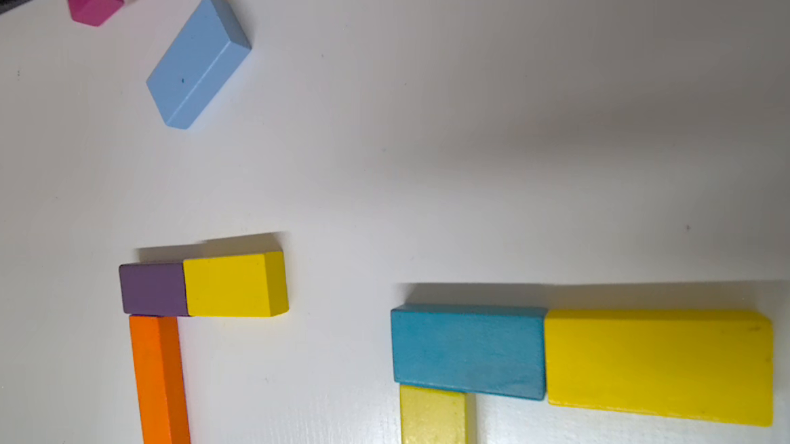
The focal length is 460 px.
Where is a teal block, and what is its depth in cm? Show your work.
Position in the image: (458, 348)
Edges: (393, 349), (544, 354)
Apparent size = √((544 − 393)² + (354 − 349)²) = 151 px
Real size ≈ 5.7 cm
Depth = focal length × real size ÷ apparent size = 460 × 5.7 ÷ 151 = 17.4 cm
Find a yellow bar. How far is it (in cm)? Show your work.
Position in the image: (648, 362)
Edges: (658, 415), (659, 311)
Apparent size = √((659 − 658)² + (415 − 311)²) = 104 px
Real size ≈ 3.1 cm
Depth = focal length × real size ÷ apparent size = 460 × 3.1 ÷ 104 = 13.7 cm
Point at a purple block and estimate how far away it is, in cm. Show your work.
Position in the image: (150, 283)
Edges: (153, 263), (154, 315)
Apparent size = √((154 − 153)² + (315 − 263)²) = 52 px
Real size ≈ 2.8 cm
Depth = focal length × real size ÷ apparent size = 460 × 2.8 ÷ 52 = 24.8 cm
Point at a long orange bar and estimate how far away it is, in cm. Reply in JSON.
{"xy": [155, 336], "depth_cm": 26.9}
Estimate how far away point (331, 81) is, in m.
0.20
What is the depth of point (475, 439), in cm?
18.7
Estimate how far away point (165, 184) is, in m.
0.26
